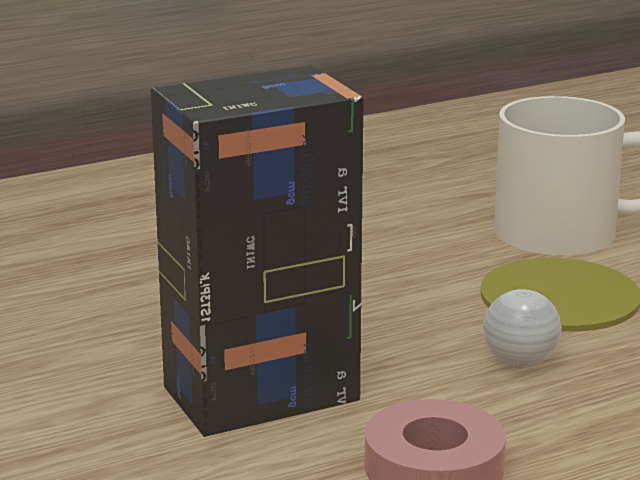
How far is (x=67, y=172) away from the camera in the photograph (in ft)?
3.801

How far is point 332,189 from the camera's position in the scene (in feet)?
2.593

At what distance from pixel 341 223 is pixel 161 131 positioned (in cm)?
10.1

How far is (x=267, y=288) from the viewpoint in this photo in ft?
2.608

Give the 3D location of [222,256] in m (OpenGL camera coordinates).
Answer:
(-0.048, -0.008, -0.777)

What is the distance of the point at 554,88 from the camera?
1340 millimetres

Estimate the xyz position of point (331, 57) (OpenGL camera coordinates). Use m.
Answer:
(0.010, 0.152, -1.326)

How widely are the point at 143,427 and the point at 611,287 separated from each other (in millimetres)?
313

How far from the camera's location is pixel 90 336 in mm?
916

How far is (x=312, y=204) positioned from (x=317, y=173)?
0.016 m

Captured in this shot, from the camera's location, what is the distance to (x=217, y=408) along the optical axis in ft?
2.651

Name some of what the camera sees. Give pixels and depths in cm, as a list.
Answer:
- ball (522, 328): 85.7 cm
- coaster (569, 290): 96.4 cm

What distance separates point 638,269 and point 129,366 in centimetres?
33.3

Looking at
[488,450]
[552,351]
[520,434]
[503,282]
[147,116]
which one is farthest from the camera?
[147,116]

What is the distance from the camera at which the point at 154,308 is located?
0.950m

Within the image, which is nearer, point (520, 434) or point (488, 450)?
point (488, 450)

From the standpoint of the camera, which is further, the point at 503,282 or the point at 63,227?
the point at 63,227

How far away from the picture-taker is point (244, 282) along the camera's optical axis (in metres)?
0.788
